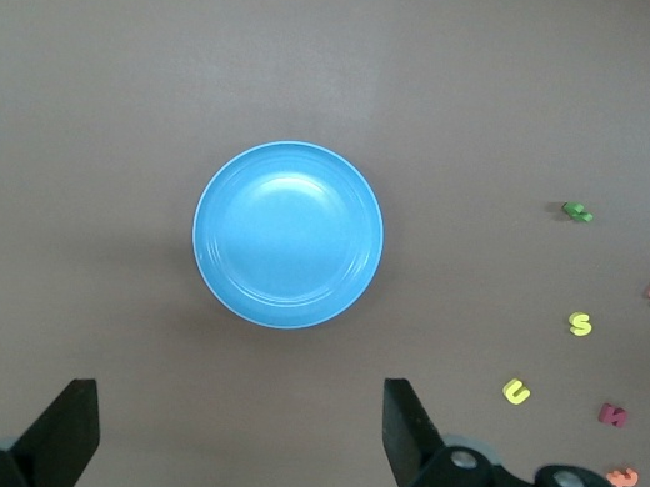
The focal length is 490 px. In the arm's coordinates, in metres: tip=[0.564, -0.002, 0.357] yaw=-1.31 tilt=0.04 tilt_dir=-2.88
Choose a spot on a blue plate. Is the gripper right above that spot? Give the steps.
Blue plate: at (286, 220)
Where the gripper would land: (263, 221)
Offset right in the picture ≈ 0.025 m
Offset up in the picture ≈ 0.002 m
Picture right, in the arm's axes = (cos(yaw), sin(yaw)) = (cos(-1.31), sin(-1.31)) = (0.258, -0.966)
Picture up, in the arm's axes = (-sin(yaw), cos(yaw)) = (0.966, 0.258)
Move = offset right × picture right + offset up × picture up = 0.025 × (0.258, -0.966) + 0.002 × (0.966, 0.258) = (0.008, -0.024) m
Goal = tip + move = (0.564, -0.002) + (0.008, -0.024) = (0.572, -0.026) m
Length of the move = √(0.008² + (-0.024)²) = 0.025 m
Lined up (within 0.02 m)? 0.025 ≥ 0.02, so no
